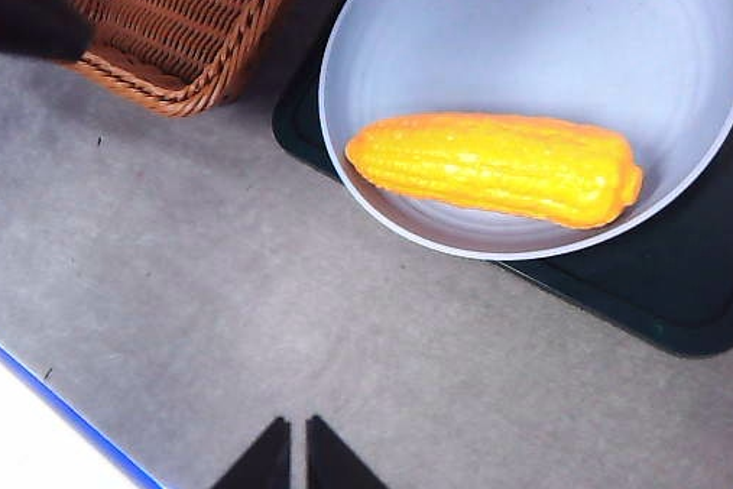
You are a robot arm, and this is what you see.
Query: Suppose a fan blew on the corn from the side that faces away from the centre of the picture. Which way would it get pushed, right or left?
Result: left
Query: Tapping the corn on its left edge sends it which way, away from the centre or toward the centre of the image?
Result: away from the centre
